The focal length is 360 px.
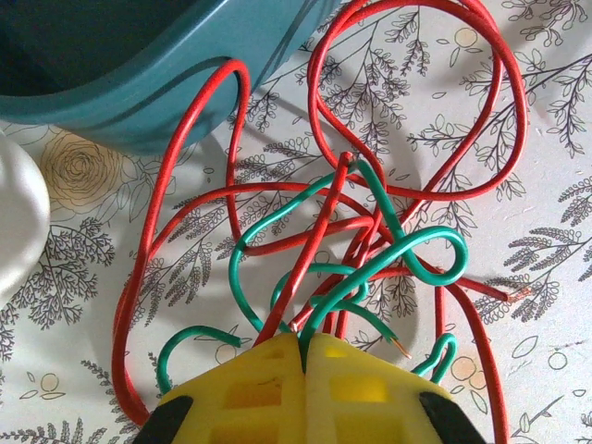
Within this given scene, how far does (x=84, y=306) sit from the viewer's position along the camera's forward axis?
14.6 cm

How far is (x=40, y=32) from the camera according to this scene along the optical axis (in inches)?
6.59

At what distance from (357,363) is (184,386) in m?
0.034

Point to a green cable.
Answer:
(407, 242)

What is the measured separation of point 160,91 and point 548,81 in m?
0.144

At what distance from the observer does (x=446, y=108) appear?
0.471 ft

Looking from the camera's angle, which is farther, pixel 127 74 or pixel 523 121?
pixel 523 121

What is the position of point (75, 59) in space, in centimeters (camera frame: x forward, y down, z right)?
(16.3, -7.4, -10.2)

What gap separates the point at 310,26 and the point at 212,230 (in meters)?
0.089

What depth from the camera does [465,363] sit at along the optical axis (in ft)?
0.420

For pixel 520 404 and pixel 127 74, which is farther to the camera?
pixel 520 404

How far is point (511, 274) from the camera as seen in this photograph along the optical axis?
0.430 feet

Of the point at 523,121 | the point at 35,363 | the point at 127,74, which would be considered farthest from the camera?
the point at 35,363

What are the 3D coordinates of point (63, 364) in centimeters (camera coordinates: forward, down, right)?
(14.3, 5.7, -9.5)

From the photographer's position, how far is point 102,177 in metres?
0.155

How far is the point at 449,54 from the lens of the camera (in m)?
0.147

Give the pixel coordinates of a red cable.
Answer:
(176, 176)

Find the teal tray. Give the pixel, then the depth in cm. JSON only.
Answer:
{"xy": [139, 92], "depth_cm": 9.1}

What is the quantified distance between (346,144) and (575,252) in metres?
0.093

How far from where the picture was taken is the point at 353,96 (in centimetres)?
14.8
